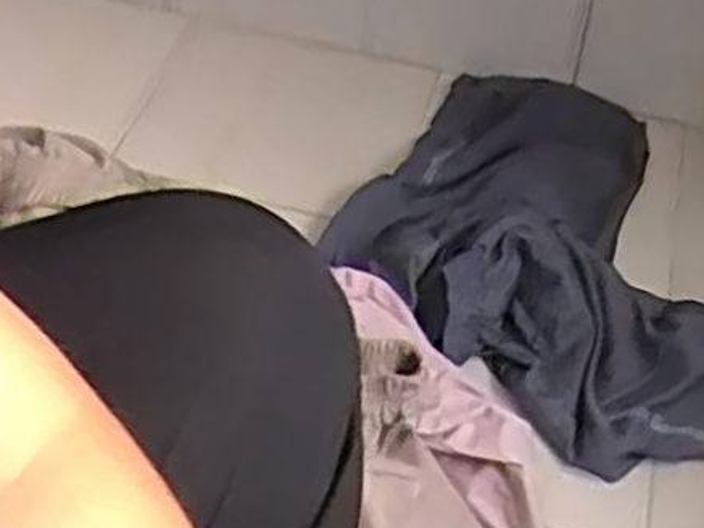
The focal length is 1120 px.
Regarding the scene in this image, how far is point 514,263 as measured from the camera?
103.4 cm

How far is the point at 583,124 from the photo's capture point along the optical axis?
125.9 centimetres

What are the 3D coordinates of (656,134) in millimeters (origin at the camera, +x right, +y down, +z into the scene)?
(372, -159, 1354)

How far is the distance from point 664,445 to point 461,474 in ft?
0.69

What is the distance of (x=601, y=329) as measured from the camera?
41.07 inches

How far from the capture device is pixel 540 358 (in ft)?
3.37

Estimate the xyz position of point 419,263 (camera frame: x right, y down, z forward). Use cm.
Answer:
(6.3, -0.1, 104.2)

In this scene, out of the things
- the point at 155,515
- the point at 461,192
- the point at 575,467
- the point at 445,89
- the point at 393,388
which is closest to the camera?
the point at 155,515

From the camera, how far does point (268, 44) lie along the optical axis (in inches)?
55.35

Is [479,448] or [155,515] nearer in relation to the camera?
[155,515]

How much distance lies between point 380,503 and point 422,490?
0.158 feet

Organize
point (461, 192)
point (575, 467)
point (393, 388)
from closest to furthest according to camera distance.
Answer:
1. point (393, 388)
2. point (575, 467)
3. point (461, 192)

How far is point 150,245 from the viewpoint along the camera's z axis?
0.42 metres

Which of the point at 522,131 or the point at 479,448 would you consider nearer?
the point at 479,448

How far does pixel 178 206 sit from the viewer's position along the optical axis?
0.44m

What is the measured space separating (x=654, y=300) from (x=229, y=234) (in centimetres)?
76.0

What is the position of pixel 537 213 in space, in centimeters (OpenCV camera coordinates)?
(18.1, -5.0, 109.0)

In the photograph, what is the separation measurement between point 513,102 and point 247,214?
2.934 ft

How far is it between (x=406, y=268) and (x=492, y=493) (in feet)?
0.83

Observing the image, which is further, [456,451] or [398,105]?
[398,105]

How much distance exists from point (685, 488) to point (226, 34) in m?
0.79

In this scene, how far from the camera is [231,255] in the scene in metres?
0.42

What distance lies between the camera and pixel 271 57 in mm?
1374
